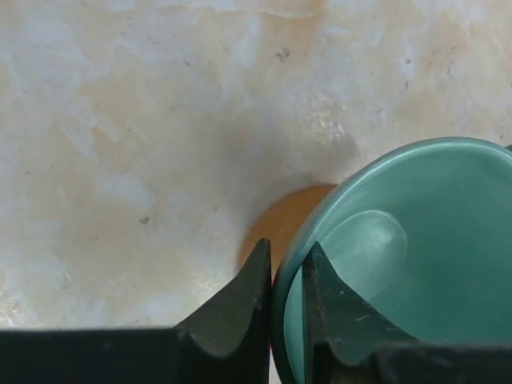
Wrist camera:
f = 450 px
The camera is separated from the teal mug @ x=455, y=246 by 15 cm.
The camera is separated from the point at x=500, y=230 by 14 cm.
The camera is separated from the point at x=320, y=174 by 23 cm.
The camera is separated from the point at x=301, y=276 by 13 cm.
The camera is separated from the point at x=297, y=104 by 22 cm.
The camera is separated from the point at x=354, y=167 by 23 cm.
